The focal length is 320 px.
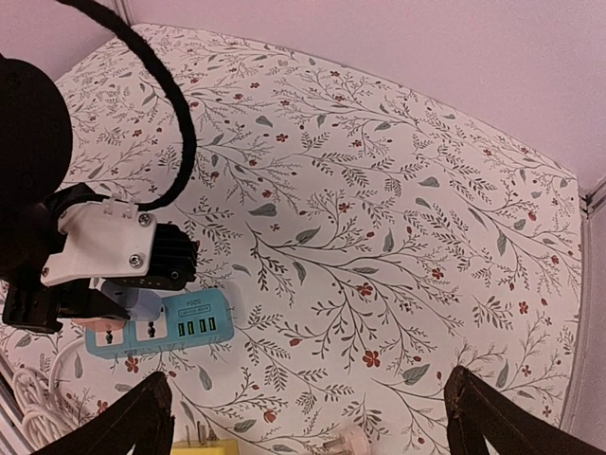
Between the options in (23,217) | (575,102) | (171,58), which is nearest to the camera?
(23,217)

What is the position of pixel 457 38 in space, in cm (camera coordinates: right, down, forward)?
(24.0, -29.2, 40.8)

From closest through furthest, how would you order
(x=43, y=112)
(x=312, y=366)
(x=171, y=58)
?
(x=43, y=112) < (x=312, y=366) < (x=171, y=58)

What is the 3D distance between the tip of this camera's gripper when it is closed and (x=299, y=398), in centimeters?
22.1

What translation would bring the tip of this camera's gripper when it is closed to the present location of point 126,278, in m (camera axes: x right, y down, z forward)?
(-0.099, -0.024, 0.064)

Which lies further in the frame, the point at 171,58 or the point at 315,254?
the point at 171,58

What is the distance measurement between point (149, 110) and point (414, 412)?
22.68 inches

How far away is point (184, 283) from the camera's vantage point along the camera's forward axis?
17.6 centimetres

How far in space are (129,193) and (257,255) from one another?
205 millimetres

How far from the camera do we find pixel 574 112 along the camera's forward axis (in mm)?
377

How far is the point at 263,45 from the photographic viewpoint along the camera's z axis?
0.591m

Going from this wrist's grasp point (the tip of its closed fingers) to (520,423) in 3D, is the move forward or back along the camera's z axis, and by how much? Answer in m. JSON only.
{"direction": "back", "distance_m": 0.038}

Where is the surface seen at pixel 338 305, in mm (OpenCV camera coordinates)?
(36, 84, 332)

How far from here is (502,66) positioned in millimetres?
402

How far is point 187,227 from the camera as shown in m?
0.373

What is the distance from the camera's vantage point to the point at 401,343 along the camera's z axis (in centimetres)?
31.1

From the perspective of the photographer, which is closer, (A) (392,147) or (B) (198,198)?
(B) (198,198)

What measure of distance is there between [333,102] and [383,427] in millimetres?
456

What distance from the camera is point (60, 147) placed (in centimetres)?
9.9

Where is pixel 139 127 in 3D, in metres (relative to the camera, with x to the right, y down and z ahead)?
(-0.267, -0.159, 0.462)

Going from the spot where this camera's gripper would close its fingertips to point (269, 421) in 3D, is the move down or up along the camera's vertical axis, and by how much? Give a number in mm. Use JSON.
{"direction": "down", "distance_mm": 134}

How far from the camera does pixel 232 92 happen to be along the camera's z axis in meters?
0.506

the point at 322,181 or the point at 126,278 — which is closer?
the point at 126,278

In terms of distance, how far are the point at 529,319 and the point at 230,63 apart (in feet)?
2.097

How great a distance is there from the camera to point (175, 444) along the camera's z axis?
0.250 m

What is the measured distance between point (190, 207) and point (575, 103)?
60.2 centimetres

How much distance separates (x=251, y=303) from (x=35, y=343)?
0.939 feet
